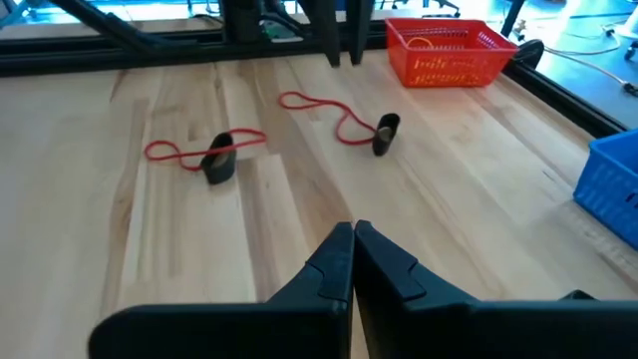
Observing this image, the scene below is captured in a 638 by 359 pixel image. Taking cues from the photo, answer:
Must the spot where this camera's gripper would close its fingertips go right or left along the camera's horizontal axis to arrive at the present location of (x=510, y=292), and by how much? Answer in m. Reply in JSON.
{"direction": "right", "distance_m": 0.123}

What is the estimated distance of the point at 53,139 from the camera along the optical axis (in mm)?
322

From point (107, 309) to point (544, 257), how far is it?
0.32 m

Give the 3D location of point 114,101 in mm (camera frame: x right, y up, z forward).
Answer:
(-247, 92, 375)

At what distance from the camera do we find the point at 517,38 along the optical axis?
2844 mm

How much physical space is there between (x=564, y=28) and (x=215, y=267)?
162.98 inches

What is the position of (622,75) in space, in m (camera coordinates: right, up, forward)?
(2.293, 0.804, 2.475)

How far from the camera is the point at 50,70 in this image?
0.41m

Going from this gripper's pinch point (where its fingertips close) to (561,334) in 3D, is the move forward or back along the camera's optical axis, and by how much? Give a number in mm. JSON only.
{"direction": "back", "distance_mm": 74}

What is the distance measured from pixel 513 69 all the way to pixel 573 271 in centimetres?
33.5

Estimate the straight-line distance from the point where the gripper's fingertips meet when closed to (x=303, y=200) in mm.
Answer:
175

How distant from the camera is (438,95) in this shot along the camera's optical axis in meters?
0.43

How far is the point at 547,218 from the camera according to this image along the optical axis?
28.2 cm

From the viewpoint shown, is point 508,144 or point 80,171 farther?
point 508,144

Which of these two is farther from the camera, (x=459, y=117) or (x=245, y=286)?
(x=459, y=117)

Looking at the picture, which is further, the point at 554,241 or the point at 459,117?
the point at 459,117

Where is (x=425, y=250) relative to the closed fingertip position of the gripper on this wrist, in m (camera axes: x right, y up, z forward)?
(0.068, -0.037, 0.143)

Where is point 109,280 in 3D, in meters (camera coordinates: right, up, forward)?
(-0.148, -0.069, 0.220)

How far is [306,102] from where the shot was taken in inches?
15.66

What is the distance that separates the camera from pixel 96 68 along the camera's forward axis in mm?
421

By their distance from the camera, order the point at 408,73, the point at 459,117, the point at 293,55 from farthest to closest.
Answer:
the point at 293,55 > the point at 408,73 > the point at 459,117

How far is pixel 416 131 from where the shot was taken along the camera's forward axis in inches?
14.37

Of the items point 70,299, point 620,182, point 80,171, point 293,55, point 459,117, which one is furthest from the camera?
point 293,55

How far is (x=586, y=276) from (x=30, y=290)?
39.4 centimetres

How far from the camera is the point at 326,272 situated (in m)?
0.07

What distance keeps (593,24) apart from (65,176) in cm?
451.7

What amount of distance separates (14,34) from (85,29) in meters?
0.09
